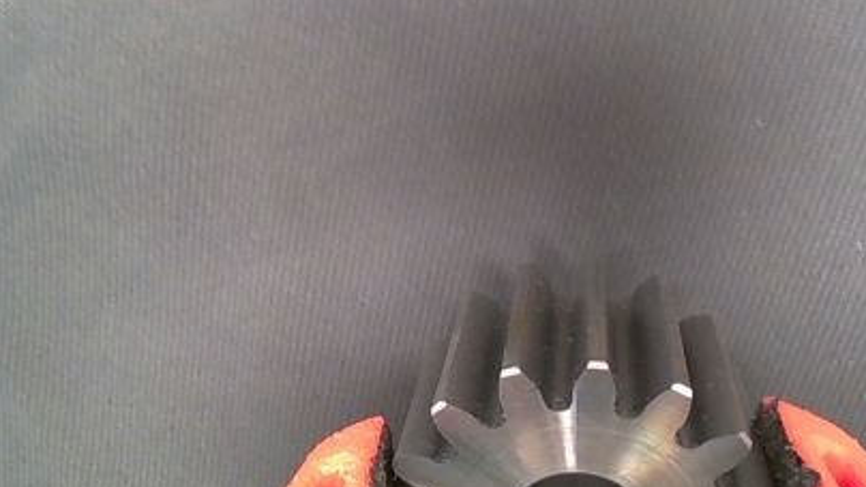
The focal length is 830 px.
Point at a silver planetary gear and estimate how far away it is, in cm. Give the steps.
Pixel: (575, 453)
Edge pixels: (397, 456), (767, 483)
Size in pixels = sqrt((767 - 397)^2 + (483 - 456)^2) = 371 px
Physical size ≈ 3.8 cm
Distance = focal length * physical size / size in pixels = 830 * 3.8 / 371 = 8.5 cm
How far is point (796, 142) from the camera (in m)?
0.11
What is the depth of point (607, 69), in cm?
11.1
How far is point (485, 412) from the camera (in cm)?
8.4
